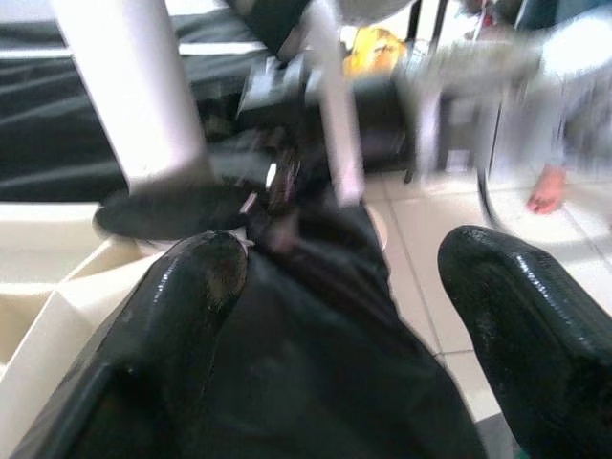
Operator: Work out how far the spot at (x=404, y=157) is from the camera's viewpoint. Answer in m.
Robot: 0.167
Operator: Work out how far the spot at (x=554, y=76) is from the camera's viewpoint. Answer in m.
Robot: 0.145
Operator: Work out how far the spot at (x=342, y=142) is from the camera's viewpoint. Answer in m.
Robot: 0.128
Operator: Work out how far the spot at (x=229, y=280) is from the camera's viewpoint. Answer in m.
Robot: 0.087
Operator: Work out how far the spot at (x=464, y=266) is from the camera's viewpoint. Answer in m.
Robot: 0.086
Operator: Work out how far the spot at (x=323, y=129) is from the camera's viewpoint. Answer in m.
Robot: 0.137
